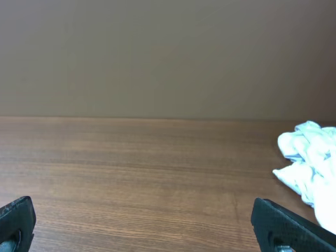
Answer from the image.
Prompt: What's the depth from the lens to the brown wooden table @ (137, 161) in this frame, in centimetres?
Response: Around 44.4 centimetres.

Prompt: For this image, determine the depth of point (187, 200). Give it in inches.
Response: Around 13.9 inches.

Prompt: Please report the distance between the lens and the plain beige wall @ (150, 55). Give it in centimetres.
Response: 55.1 centimetres from the camera.

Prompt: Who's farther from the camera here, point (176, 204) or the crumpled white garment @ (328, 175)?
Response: Point (176, 204) is deeper.

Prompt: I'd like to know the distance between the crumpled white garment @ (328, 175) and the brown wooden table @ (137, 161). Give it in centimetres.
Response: Straight line: 29.7 centimetres.

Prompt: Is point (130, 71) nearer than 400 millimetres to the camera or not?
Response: no

